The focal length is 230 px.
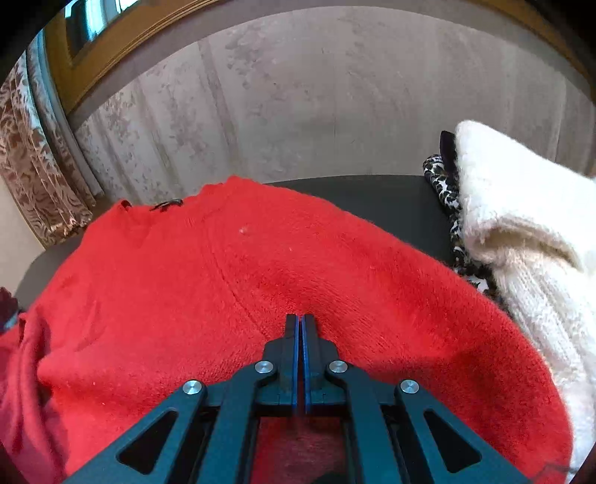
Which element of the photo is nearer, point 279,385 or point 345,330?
point 279,385

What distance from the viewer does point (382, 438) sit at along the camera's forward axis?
0.043m

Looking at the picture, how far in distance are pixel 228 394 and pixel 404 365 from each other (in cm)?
8.6

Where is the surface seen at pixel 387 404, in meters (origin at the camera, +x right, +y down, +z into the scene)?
(0.032, 0.050, 0.061)

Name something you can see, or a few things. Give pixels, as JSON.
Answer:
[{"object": "red sweater", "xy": [335, 268]}]

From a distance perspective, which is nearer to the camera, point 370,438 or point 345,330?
point 370,438

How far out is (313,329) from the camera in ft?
0.362

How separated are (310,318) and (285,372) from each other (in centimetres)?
4.5

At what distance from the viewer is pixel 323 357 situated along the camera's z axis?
0.090 m

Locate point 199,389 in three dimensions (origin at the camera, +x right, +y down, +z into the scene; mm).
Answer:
(-33, 46, 65)

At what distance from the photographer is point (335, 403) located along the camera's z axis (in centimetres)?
6.4

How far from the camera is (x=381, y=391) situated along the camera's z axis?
2.65 inches

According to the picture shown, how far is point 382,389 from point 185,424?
6.7 centimetres

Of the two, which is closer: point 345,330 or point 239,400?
point 239,400

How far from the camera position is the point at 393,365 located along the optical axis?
3.89 inches

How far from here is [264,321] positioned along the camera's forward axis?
0.137m

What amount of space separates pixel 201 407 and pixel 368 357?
0.083 meters

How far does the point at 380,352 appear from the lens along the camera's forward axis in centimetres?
10.5
